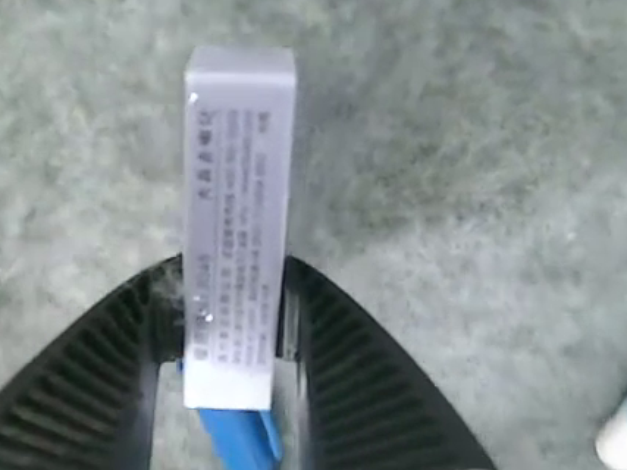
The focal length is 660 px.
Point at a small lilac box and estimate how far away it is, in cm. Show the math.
Position in the image: (241, 191)
Opposite edges: (184, 227), (285, 230)
Size in the image = sqrt((285 - 184)**2 + (230 - 227)**2) = 101 px
Real size ~ 1.7 cm
Depth = focal length * real size / size in the image = 660 * 1.7 / 101 = 11.1 cm
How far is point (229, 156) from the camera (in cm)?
10.3
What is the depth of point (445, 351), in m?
0.16
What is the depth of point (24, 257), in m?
0.15
